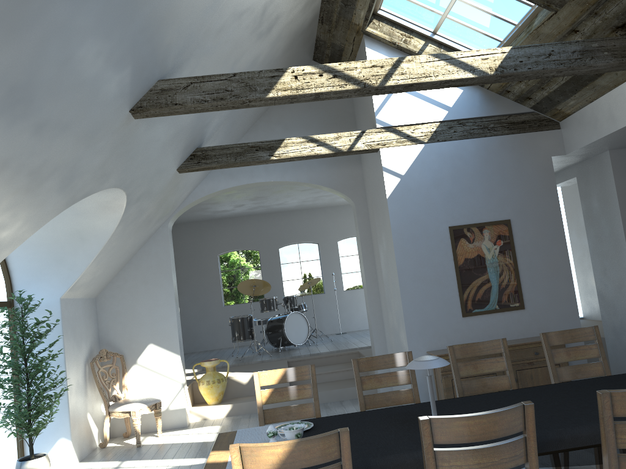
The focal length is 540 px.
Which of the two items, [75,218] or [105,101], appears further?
[75,218]

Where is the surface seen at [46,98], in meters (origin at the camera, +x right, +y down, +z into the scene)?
(-1.58, -0.81, 3.22)

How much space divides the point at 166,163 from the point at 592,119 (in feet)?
15.1

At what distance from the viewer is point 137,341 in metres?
7.13

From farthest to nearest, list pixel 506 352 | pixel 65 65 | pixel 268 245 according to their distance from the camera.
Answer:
pixel 268 245 → pixel 506 352 → pixel 65 65

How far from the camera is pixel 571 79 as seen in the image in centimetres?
559

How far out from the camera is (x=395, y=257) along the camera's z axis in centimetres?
618

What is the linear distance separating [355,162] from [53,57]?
501 cm

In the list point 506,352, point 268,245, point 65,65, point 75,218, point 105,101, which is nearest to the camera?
point 65,65

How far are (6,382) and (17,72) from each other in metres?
3.64

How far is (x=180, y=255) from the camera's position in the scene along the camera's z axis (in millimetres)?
12393

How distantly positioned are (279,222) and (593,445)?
10349mm

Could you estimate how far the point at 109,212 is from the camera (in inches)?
223

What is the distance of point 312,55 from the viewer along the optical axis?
24.6ft

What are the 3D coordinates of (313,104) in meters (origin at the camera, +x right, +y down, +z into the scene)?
(0.01, -1.84, 7.64)

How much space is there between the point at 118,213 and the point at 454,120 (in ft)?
13.0

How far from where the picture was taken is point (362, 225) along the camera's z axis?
7494 mm

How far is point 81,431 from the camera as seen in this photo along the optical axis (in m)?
6.14

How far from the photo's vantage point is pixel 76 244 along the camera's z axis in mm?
5909

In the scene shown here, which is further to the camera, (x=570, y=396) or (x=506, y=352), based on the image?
(x=506, y=352)

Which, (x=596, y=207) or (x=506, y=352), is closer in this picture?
(x=506, y=352)

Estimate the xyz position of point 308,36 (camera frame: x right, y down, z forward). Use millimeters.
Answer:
(-57, -2456, 6712)

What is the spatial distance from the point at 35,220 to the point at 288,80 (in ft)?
7.38
